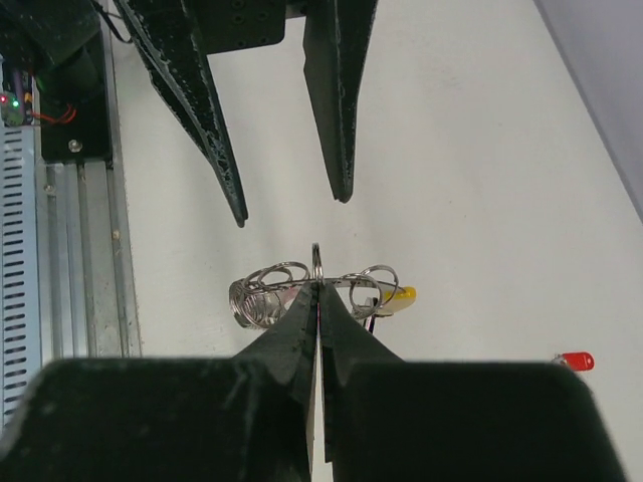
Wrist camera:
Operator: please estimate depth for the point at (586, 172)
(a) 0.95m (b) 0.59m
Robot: b
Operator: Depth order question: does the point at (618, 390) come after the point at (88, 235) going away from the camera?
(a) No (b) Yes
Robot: b
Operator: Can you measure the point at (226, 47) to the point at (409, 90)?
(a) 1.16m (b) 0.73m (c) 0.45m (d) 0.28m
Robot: c
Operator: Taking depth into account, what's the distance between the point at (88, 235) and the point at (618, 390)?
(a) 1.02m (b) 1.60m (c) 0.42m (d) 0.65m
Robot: d
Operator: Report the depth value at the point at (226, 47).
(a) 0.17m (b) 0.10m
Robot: a
